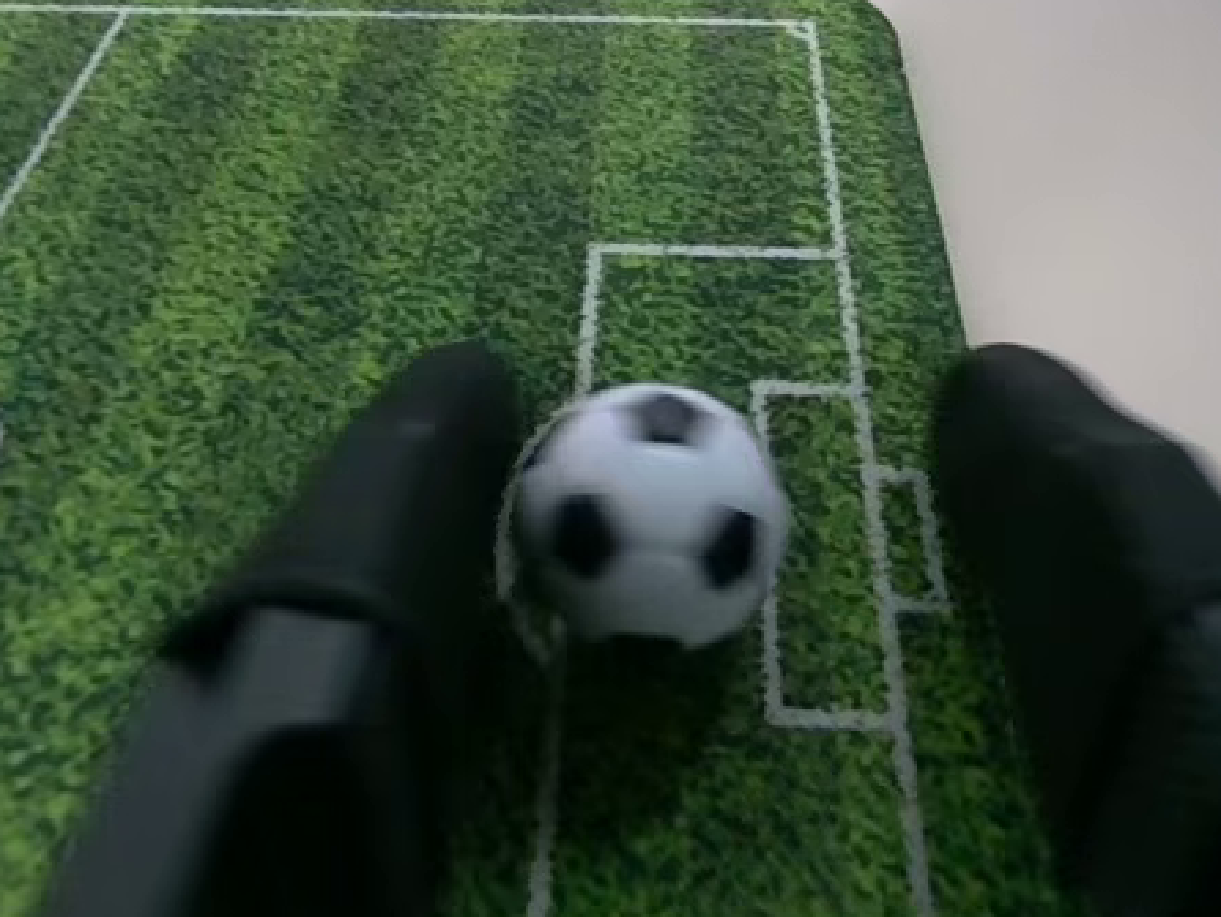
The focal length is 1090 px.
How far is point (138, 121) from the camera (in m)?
0.15
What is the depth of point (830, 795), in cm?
8.4
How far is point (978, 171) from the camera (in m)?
0.14
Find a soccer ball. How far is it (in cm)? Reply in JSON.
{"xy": [650, 526], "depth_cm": 8.5}
